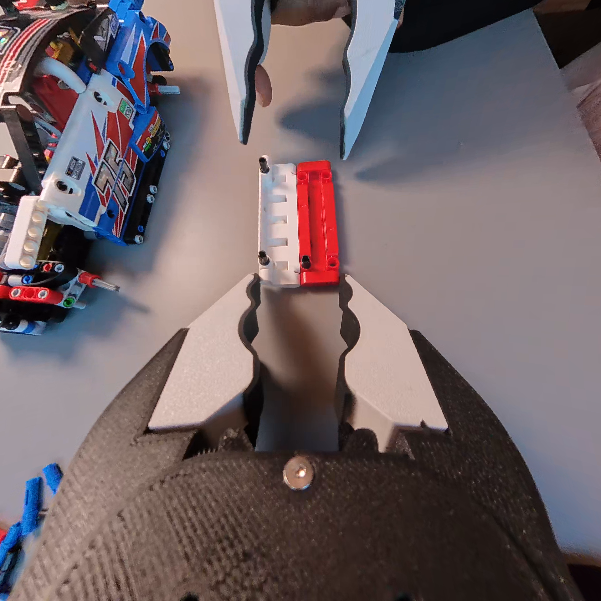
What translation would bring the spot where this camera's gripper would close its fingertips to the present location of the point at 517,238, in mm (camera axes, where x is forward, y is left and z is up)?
(4, -135, 24)

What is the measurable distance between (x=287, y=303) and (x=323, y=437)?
0.076 m

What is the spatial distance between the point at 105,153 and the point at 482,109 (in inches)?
10.23

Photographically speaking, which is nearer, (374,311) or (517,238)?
(374,311)

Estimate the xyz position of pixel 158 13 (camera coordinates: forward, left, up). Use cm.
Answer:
(24.3, 13.7, 27.7)

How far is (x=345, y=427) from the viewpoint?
0.131m

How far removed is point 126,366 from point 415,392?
158 millimetres

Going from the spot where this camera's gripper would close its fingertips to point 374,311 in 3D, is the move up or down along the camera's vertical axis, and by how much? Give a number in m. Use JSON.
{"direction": "down", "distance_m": 0.019}

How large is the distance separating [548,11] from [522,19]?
21.9cm

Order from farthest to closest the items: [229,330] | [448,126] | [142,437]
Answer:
[448,126]
[229,330]
[142,437]

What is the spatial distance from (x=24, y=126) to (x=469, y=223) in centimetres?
25.1

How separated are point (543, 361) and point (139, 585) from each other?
0.184 metres

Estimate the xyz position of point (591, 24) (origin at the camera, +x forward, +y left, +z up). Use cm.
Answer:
(29.3, -33.9, 32.1)

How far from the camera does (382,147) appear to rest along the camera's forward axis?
0.183 meters

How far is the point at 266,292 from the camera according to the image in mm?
158

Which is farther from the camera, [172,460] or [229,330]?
[229,330]

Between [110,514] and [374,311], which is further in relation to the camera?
[374,311]

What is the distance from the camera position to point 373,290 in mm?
154

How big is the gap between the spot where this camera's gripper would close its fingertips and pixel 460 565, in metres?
0.129

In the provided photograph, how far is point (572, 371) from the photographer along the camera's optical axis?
133 mm

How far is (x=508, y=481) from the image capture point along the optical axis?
2.07 inches

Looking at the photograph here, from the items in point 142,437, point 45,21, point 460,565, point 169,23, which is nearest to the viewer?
point 460,565

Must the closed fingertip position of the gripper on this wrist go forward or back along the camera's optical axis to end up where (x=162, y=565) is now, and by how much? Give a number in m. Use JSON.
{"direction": "back", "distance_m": 0.113}

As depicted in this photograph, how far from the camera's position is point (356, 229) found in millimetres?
166

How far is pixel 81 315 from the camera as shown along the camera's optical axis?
16.1 cm

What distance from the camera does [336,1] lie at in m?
0.164

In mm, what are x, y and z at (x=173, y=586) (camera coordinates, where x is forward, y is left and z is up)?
(37, 19, -42)
